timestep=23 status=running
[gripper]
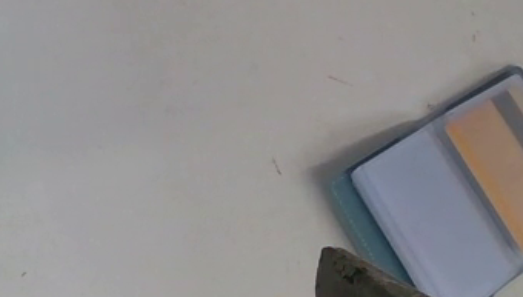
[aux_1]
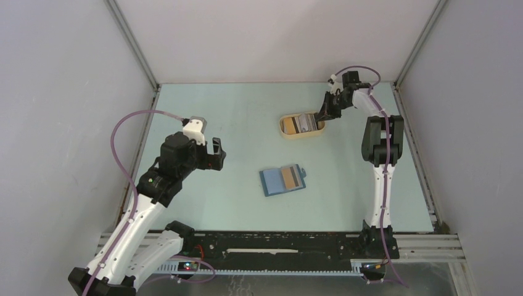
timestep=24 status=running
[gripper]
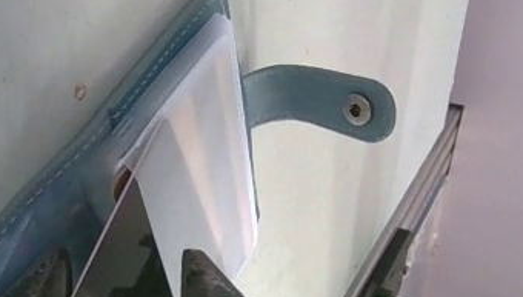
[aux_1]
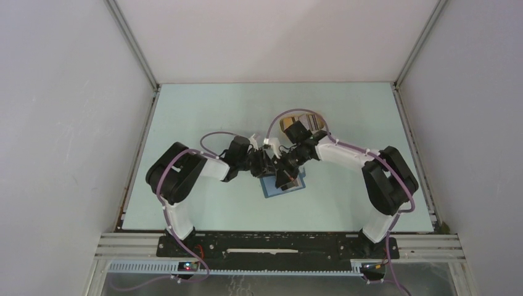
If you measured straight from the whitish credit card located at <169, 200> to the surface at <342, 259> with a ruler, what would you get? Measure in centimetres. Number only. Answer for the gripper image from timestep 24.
27.4
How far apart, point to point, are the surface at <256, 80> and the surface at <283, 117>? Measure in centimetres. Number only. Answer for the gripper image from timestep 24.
1.6
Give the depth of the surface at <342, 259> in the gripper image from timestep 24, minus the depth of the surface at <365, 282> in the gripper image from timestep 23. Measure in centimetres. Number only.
30.3
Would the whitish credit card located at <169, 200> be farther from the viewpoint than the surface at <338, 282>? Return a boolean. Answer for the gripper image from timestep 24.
False
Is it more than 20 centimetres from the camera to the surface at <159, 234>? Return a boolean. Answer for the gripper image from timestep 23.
True
